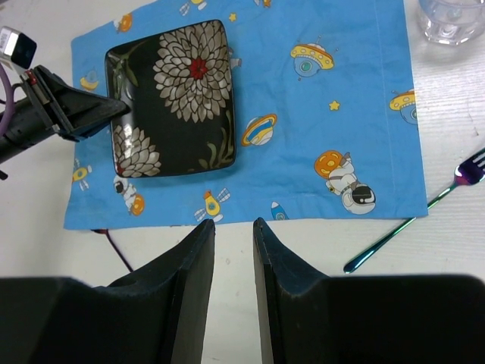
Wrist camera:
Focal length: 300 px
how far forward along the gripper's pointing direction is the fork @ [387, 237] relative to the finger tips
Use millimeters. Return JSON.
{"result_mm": 83}

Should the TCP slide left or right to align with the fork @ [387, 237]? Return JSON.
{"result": "right"}

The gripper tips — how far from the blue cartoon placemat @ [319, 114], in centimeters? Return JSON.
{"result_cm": 25.3}

